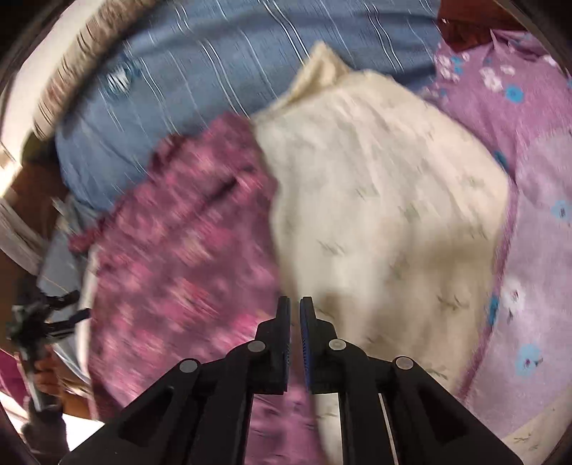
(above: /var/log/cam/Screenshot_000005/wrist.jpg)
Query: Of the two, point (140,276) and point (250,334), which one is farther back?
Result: point (140,276)
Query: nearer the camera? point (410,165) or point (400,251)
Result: point (400,251)
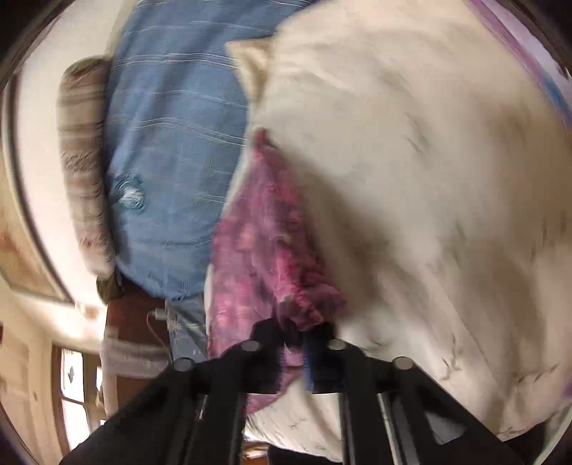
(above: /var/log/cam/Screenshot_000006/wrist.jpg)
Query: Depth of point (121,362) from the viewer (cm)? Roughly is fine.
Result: 63
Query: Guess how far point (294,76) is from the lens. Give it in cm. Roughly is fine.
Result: 20
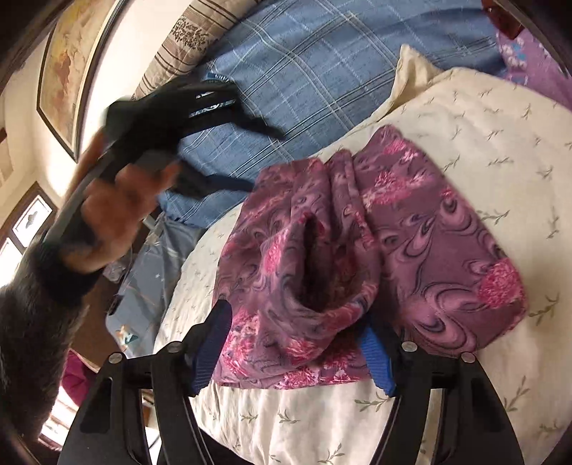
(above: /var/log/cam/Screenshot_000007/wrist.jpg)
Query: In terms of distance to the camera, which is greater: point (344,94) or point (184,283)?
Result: point (184,283)
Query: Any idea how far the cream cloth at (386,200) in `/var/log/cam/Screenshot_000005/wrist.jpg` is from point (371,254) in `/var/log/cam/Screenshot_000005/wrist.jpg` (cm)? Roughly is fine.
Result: 5
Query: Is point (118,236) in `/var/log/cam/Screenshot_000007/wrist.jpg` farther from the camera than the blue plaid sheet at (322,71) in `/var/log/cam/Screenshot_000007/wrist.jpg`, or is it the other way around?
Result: blue plaid sheet at (322,71) in `/var/log/cam/Screenshot_000007/wrist.jpg`
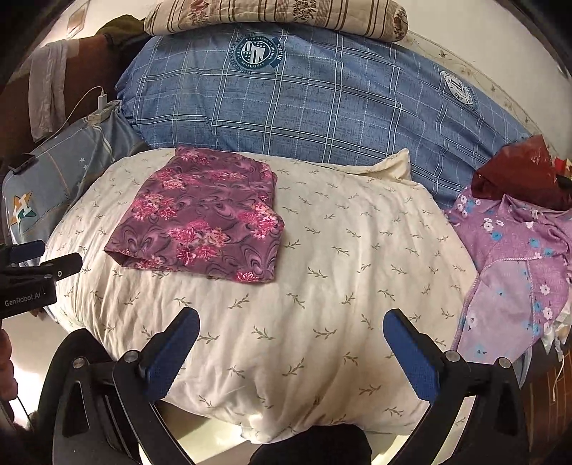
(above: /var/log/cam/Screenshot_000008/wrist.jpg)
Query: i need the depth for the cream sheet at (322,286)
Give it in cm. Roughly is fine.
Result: 24
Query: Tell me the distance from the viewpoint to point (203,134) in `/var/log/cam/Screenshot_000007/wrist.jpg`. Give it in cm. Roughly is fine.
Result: 53
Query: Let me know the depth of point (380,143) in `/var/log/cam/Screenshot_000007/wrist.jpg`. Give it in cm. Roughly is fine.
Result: 23
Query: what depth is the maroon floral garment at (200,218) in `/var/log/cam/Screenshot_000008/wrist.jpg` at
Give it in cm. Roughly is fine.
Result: 23
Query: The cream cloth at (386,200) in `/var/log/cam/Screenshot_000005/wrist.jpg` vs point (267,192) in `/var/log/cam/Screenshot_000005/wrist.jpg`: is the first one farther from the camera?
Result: No.
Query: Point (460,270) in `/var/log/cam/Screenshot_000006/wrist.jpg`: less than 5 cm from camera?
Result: No.
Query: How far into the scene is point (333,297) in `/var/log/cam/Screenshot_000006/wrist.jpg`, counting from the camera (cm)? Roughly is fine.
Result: 10
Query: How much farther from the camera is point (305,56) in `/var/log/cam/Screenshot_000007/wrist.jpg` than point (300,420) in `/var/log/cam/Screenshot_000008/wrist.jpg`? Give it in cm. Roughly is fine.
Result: 17
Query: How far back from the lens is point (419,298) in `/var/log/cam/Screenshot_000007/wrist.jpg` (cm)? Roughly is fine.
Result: 11
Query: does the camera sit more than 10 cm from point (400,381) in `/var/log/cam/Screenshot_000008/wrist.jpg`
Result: Yes.
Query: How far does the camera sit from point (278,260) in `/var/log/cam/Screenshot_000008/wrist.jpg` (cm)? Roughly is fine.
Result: 26
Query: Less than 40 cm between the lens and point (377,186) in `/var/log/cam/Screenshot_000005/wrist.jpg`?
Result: Yes.
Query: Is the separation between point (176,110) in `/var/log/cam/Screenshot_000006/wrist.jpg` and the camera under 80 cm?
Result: Yes.
